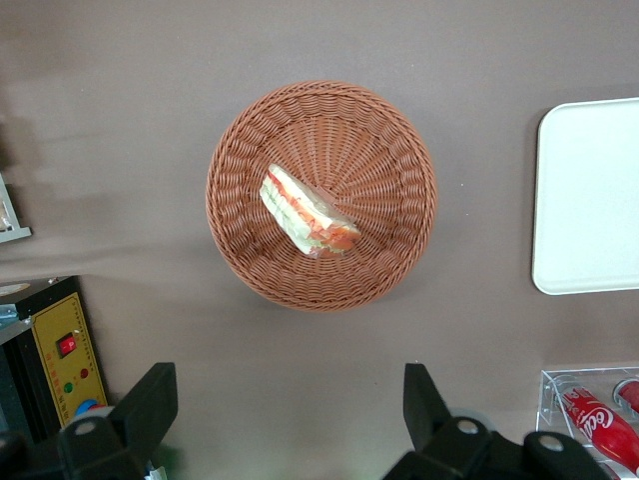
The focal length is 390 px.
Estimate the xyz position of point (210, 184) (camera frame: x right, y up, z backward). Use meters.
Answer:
(-0.141, 0.076, -0.488)

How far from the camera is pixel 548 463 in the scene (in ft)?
0.291

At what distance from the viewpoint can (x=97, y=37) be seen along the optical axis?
503mm

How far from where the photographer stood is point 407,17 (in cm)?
49.2

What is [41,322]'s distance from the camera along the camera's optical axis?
1.641 feet

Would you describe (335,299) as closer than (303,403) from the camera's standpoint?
Yes

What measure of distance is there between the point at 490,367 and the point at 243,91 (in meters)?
0.547

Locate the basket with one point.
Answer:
(321, 195)

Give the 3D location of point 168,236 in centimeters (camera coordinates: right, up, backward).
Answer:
(-22.4, 1.3, -56.2)

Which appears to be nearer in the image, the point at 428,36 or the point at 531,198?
the point at 428,36

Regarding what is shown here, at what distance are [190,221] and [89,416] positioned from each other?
1.550 ft

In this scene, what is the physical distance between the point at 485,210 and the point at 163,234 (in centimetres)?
46.4

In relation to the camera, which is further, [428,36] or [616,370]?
[616,370]

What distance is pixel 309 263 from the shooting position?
1.814ft

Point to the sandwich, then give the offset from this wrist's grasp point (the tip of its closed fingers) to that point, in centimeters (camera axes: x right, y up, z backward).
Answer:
[309,212], offset (-0.3, 8.9, -27.5)

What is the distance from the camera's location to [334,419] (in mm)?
626

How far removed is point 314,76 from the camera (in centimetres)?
51.0

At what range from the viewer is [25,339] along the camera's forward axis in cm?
47.5

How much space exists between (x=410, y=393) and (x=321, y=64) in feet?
1.546
